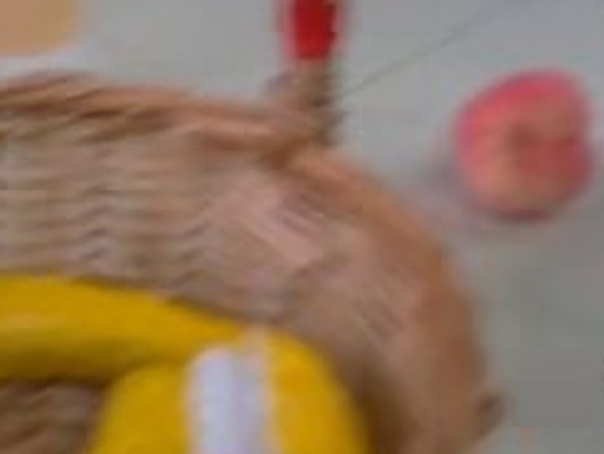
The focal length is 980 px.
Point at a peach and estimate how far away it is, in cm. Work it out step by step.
Location: (523, 144)
Edges: (521, 72), (521, 220)
Apparent size = 220 - 72 = 148 px
Actual size ≈ 6.1 cm
Depth = focal length × actual size / apparent size = 980 × 6.1 / 148 = 40.4 cm
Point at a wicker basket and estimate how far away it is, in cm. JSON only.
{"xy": [329, 245], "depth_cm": 25.4}
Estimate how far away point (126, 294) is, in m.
0.294
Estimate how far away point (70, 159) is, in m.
0.282
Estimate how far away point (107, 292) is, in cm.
29.2
